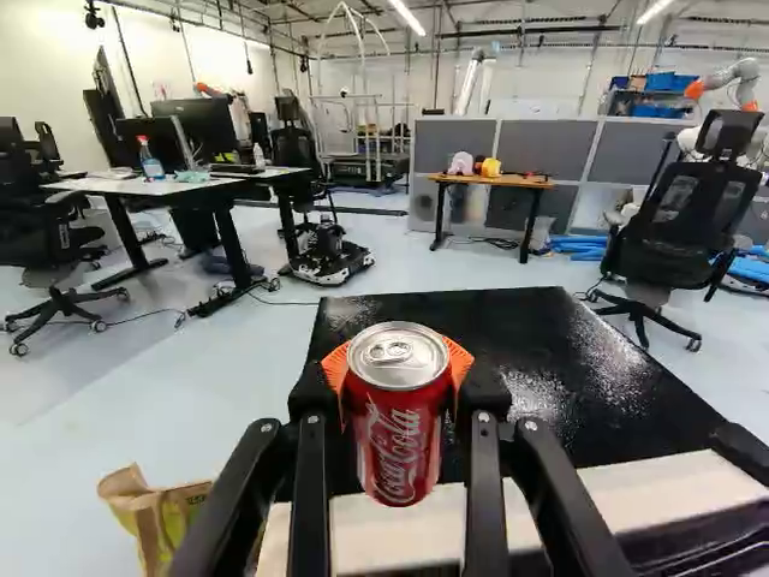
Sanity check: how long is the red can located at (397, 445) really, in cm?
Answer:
11.8
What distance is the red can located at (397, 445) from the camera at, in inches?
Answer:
6.2
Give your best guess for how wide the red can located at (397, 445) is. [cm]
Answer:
4.8
